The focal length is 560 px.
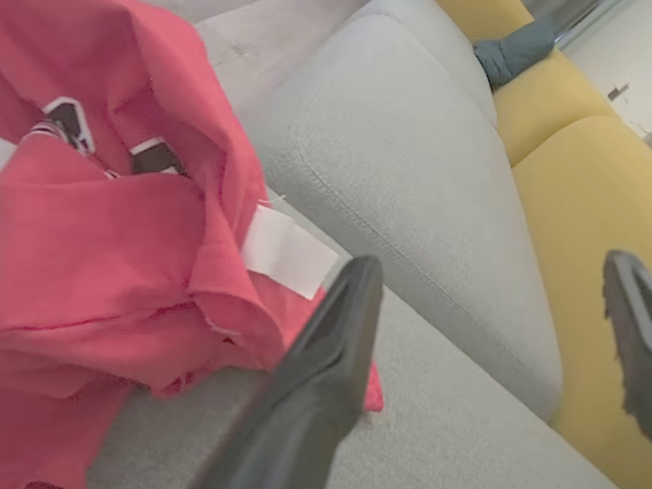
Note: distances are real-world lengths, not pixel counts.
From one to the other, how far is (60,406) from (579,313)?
34.34 inches

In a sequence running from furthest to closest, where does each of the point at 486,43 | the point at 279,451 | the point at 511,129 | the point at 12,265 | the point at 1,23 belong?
1. the point at 486,43
2. the point at 511,129
3. the point at 1,23
4. the point at 12,265
5. the point at 279,451

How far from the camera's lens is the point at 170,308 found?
0.23 metres

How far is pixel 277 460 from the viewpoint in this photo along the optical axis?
2.78 inches

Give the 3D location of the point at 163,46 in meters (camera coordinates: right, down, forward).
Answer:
(-0.053, -0.067, 0.207)

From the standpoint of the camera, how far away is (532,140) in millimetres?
1711

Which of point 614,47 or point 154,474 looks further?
point 614,47

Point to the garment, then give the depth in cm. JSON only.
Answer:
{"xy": [41, 242], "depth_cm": 18.8}

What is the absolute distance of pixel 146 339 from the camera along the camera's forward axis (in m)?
0.21

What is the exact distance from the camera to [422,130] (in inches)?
37.32

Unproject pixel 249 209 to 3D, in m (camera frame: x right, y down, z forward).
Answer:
(-0.027, -0.013, 0.227)

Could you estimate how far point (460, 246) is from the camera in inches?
29.45

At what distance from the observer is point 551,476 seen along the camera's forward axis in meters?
0.47

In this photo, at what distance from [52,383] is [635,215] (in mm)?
1041

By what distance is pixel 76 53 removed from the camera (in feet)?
0.75

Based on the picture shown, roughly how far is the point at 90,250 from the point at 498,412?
1.301 feet

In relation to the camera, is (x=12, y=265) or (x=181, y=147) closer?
(x=12, y=265)

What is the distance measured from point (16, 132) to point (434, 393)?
12.36 inches
